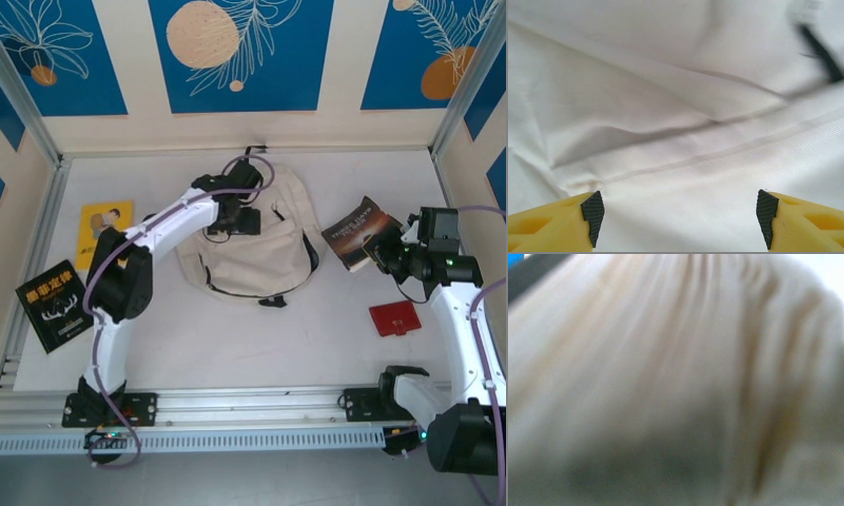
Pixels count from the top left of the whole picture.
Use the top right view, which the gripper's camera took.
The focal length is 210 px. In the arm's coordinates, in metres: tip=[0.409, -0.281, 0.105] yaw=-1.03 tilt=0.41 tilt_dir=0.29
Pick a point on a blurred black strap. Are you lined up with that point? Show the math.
Blurred black strap: pixel (820, 50)
Where the gripper would land: (670, 168)
Offset right in the image: about 0.111 m
Offset up in the image: about 0.085 m
Image right, in the arm's axes = (cos(yaw), sin(yaw)) = (cos(-1.03), sin(-1.03)) = (0.515, -0.857)
Image up, in the arm's axes = (-sin(yaw), cos(yaw)) = (0.857, 0.515)
Move = offset right * image right + offset up * image up = 0.111 * (0.515, -0.857) + 0.085 * (0.857, 0.515) = (0.130, -0.051) m
Target = tip + move = (0.409, -0.281) + (0.130, -0.051) = (0.539, -0.332) m
Length of the move = sqrt(0.130^2 + (-0.051)^2) = 0.140 m
Lined up (within 0.02 m)? 0.140 >= 0.02, so no
